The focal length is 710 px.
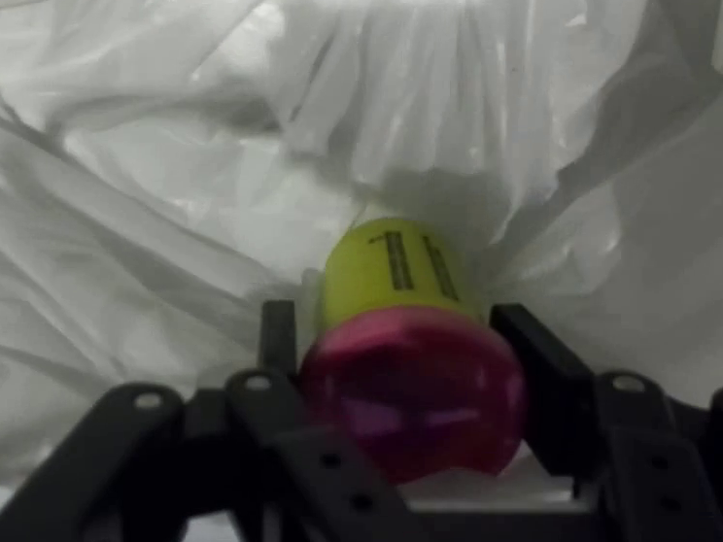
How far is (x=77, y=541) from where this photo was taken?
84 millimetres

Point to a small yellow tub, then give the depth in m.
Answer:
(385, 273), 0.157 m

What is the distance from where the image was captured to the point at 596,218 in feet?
0.616

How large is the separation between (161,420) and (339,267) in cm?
7.3

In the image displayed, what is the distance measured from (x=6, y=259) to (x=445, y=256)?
0.409 feet

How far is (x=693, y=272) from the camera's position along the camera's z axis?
0.193 meters

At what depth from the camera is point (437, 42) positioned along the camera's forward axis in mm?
171

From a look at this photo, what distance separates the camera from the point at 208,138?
18.2 cm

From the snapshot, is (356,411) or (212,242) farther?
(212,242)

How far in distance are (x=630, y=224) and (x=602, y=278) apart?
0.049 ft

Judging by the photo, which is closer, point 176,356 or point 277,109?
point 277,109

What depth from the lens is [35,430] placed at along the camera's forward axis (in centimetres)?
21.6

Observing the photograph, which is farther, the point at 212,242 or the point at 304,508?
the point at 212,242

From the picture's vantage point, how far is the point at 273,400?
4.69 inches

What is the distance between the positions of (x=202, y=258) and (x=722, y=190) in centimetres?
13.2

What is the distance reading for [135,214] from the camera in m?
0.192

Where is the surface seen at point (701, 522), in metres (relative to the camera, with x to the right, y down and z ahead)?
(0.040, 0.030, 0.092)

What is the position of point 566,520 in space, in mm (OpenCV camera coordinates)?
(27, 33, 100)
